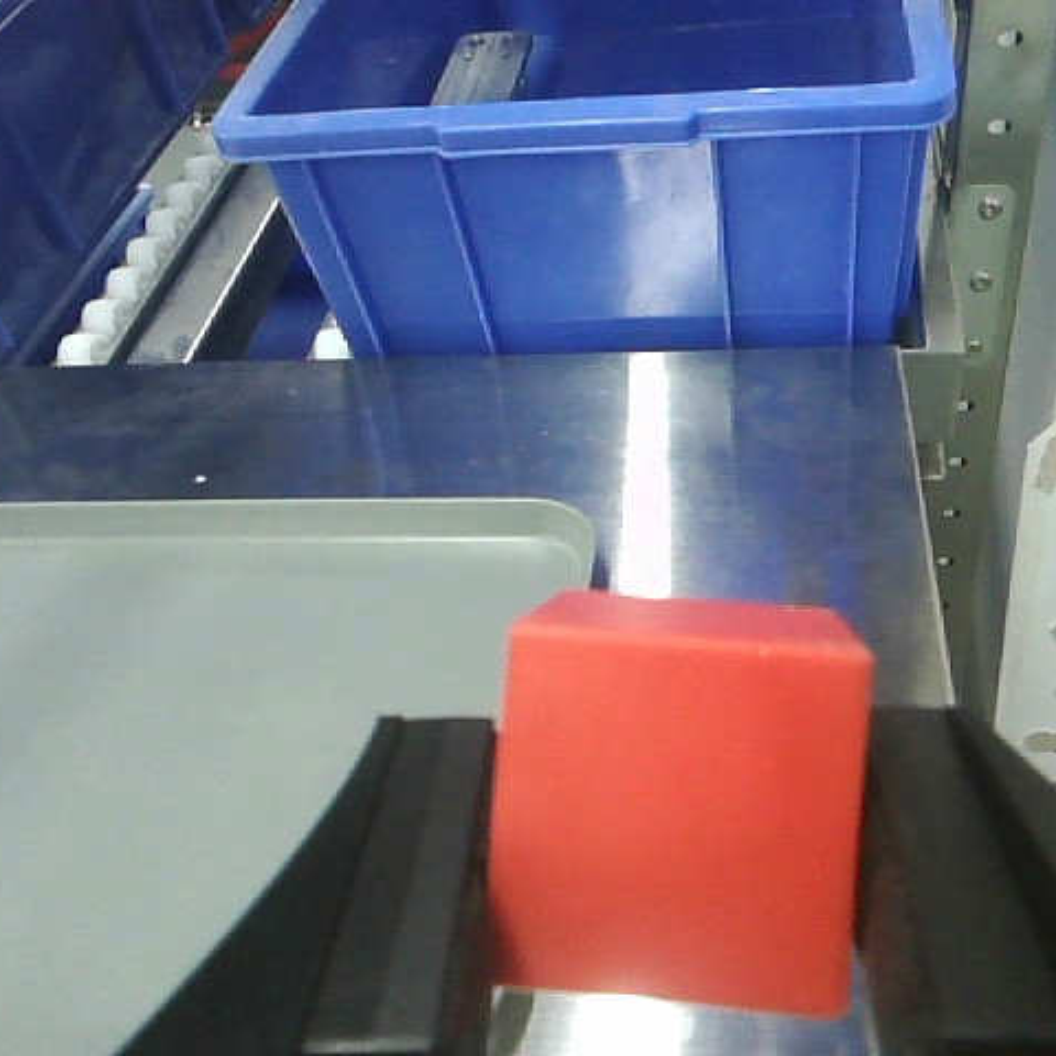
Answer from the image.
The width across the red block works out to 3.3 cm.
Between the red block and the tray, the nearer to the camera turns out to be the red block.
